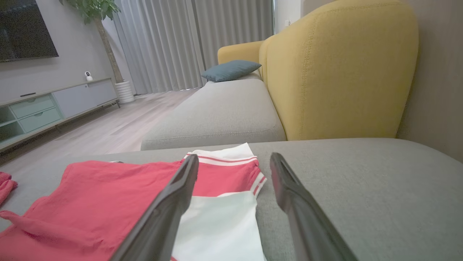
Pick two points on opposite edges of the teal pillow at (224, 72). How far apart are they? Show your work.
Actual size ≈ 53.7 cm
Endpoints: (205, 78), (257, 63)
Size in the image = √((257 − 205)² + (78 − 63)²) = 54 px
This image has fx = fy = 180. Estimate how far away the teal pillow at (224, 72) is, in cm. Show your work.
Distance from the camera = focal length × actual size ÷ size in the image = 180 × 53.7 ÷ 54 = 179.0 cm
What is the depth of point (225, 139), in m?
0.633
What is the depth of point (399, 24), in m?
0.395
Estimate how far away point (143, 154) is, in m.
0.480
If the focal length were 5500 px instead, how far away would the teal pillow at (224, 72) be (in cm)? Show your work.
Distance from the camera = focal length × actual size ÷ size in the image = 5500 × 53.7 ÷ 54 = 5469.4 cm
